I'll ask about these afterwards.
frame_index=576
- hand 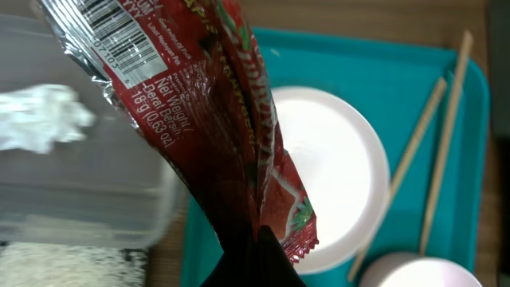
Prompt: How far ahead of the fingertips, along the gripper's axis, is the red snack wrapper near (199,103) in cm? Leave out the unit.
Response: 1.2

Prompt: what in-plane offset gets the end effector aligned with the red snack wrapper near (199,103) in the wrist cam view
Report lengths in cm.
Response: left: 1.8 / up: 4.6

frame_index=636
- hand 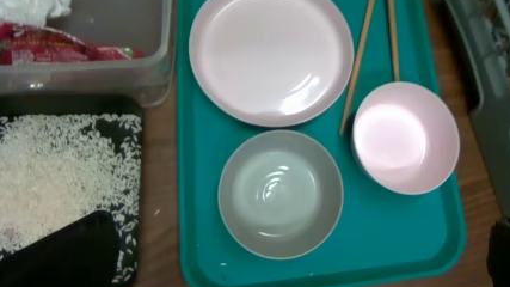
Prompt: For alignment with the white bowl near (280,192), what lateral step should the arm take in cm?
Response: left: 2.7

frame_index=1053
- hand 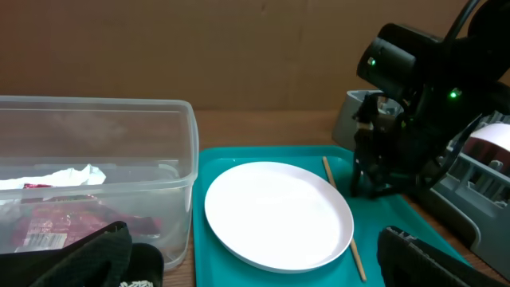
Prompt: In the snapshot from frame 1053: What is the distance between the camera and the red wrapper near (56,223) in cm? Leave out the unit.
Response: 20.5

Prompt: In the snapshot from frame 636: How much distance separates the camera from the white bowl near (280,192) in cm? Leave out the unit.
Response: 41.2

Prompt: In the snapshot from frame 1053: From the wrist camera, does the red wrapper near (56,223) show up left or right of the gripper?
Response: left

